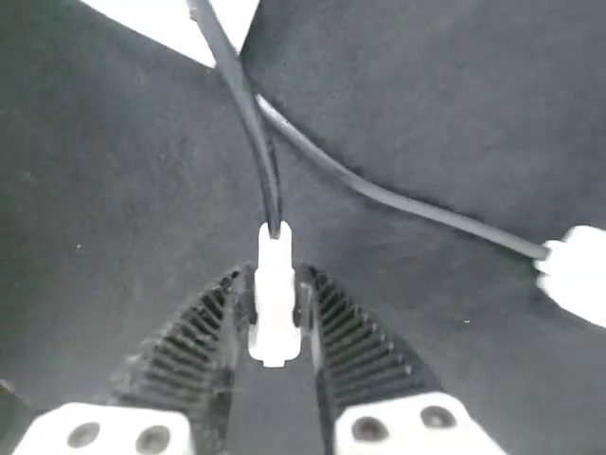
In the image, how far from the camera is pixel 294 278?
0.12 m

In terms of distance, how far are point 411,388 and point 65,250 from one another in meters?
0.14

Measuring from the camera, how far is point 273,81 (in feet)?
0.41

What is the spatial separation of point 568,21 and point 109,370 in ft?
0.68

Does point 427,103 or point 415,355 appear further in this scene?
point 427,103

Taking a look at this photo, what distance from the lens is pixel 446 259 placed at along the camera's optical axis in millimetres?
153

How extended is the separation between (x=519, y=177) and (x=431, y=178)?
0.091 feet

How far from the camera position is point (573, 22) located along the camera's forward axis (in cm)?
11.5

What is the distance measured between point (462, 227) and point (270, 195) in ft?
0.24

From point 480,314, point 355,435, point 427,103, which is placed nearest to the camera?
point 355,435

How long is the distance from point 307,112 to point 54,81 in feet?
0.25

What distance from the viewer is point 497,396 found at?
18.3 centimetres

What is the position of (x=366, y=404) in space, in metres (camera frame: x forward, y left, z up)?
(0.080, -0.010, -0.033)

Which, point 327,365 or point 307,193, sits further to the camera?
point 307,193

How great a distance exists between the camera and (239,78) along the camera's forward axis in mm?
86

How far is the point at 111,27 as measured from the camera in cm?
12.1

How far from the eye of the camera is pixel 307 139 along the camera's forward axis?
13.4 centimetres

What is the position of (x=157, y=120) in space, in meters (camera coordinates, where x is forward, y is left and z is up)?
(0.134, 0.048, 0.034)

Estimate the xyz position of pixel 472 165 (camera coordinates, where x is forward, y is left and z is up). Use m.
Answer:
(0.136, -0.051, 0.020)

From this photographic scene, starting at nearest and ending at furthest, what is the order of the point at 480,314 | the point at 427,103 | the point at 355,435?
the point at 355,435
the point at 427,103
the point at 480,314

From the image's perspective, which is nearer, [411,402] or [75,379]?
[411,402]

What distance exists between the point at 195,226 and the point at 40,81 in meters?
0.06

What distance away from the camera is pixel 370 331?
0.331 ft
